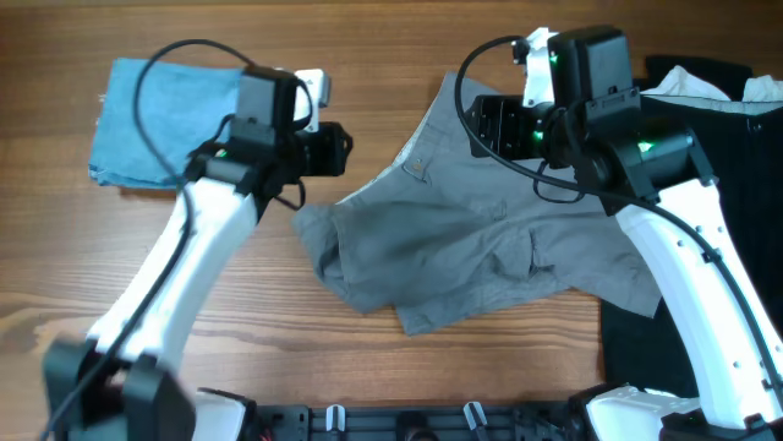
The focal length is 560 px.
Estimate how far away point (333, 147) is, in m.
0.680
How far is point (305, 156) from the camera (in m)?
0.652
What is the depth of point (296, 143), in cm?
64.2
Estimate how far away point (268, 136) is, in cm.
57.4
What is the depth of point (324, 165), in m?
0.691
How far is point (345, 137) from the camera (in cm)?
74.7
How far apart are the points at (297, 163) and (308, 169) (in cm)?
3.4
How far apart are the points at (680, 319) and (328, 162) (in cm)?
42.1
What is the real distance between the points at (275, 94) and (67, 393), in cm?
32.3
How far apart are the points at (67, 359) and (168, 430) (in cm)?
9.0
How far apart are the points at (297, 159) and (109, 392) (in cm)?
30.3
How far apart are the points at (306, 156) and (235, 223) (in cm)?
17.1
